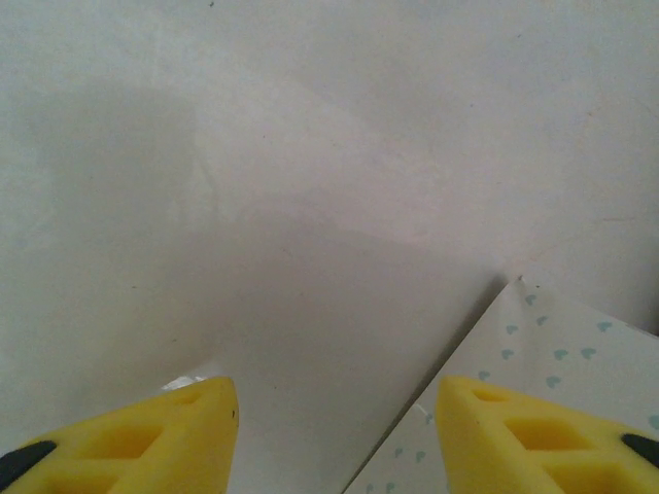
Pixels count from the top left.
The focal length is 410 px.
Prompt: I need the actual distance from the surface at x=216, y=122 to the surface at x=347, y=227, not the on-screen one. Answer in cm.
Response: 4.4 centimeters

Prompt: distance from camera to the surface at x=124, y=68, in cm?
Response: 8.3 centimeters

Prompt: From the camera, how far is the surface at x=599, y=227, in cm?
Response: 16.6 centimeters

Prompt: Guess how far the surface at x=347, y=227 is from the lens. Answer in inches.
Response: 4.5 inches

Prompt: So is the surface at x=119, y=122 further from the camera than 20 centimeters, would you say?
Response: No

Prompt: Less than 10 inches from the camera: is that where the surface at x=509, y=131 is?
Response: Yes

